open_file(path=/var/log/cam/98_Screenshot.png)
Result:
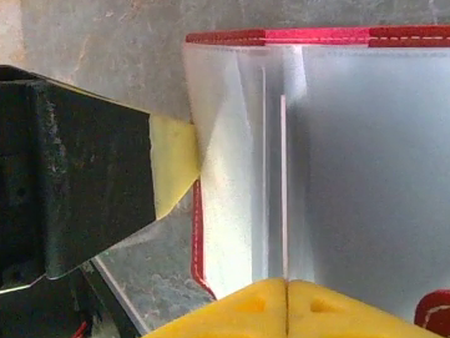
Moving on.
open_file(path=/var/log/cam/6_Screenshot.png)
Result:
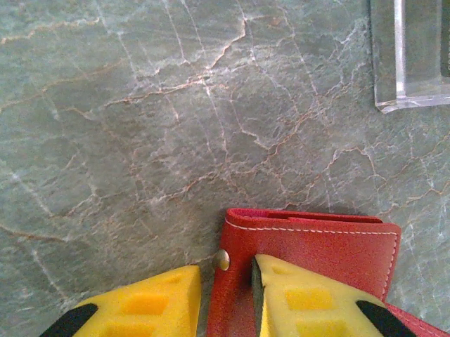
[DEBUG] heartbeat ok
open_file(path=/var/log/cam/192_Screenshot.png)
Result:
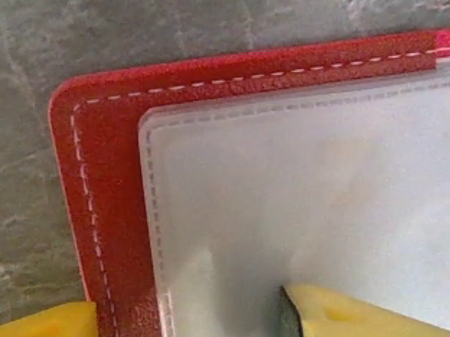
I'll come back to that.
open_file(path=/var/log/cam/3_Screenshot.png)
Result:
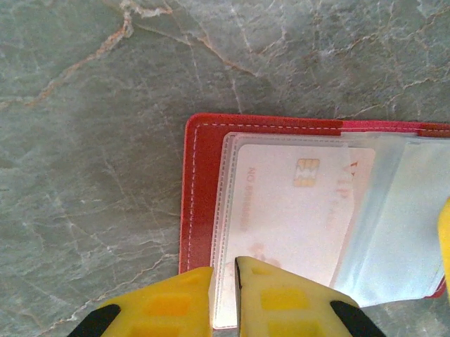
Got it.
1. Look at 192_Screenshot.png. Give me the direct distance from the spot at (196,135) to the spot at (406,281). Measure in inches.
1.8 in
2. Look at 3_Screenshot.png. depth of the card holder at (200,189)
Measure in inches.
4.2 in
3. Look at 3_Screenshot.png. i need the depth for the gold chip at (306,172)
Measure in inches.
4.3 in
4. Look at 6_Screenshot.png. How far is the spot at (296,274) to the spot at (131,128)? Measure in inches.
2.4 in
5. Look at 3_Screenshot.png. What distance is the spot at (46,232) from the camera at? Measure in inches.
4.0 in
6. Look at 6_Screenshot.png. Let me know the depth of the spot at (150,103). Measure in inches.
3.1 in
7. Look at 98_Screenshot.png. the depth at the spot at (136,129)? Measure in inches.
6.3 in
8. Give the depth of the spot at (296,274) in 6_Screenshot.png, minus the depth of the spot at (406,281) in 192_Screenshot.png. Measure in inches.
-1.1 in
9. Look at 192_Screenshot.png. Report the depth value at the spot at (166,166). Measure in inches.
3.4 in
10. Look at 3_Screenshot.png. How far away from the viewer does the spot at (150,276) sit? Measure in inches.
4.7 in
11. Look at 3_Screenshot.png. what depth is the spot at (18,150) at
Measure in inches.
3.5 in
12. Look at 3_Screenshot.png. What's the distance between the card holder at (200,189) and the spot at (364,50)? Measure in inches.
3.1 in
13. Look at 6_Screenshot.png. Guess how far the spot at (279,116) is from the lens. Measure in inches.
3.8 in
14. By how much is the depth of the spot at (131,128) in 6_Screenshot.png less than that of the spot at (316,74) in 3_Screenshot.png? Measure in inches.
0.9 in
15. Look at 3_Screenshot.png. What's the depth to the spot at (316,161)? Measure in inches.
4.3 in
